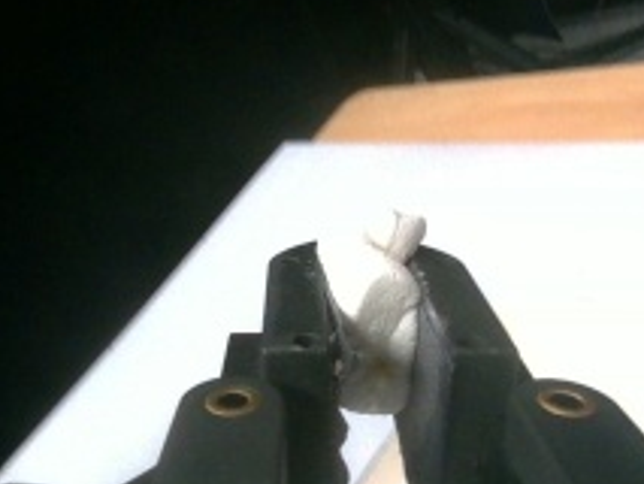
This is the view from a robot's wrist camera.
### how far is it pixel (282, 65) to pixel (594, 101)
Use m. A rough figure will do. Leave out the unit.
0.47

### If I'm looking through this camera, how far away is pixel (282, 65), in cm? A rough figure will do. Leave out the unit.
84

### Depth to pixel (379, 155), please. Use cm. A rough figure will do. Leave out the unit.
52

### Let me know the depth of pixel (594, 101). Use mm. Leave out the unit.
446

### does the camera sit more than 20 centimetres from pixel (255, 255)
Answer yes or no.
yes

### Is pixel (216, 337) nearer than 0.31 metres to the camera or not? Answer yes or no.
no

